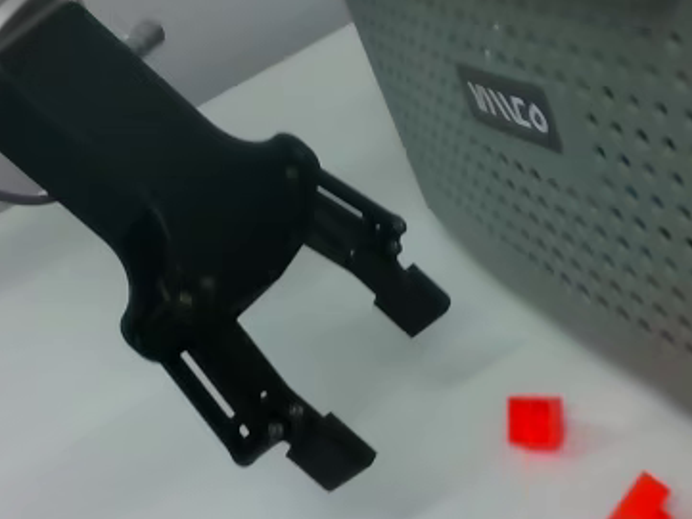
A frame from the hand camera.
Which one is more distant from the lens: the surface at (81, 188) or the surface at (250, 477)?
The surface at (250, 477)
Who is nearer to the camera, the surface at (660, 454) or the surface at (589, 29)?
The surface at (589, 29)
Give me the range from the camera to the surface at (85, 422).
~19.8 inches
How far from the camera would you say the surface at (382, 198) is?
~22.6 inches
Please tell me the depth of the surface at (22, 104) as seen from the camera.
~13.0 inches
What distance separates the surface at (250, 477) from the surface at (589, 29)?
~8.4 inches
